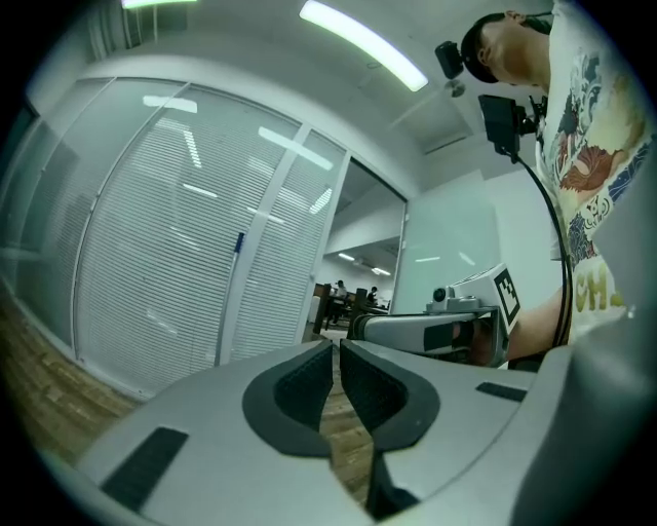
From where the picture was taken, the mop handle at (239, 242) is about 2.7 ft away.
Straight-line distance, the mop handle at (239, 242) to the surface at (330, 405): 5.5 ft.
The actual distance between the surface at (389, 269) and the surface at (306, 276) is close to 12.7 ft.
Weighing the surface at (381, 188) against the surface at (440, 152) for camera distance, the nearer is the surface at (440, 152).
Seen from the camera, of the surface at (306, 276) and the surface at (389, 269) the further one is the surface at (389, 269).
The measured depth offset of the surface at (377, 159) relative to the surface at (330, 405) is 0.9 ft.
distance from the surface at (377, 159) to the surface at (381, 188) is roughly 5.7 ft
